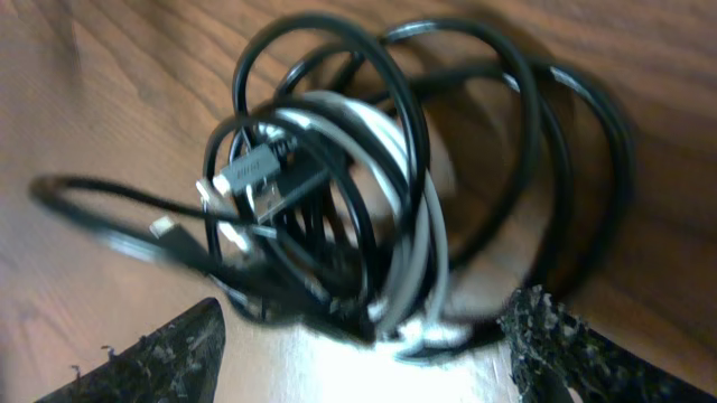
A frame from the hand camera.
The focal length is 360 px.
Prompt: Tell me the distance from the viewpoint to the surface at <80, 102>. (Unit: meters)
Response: It's roughly 0.224 m from the lens.

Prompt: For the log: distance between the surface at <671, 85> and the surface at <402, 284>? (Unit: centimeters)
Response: Just about 8.2 cm.

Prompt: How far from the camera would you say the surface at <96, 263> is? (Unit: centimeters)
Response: The surface at <96, 263> sits about 22.7 cm away.

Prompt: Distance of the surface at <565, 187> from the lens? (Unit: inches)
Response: I'd estimate 3.8 in.

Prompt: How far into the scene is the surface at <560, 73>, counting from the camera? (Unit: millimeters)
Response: The surface at <560, 73> sits about 96 mm away.

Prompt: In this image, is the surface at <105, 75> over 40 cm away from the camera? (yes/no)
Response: No

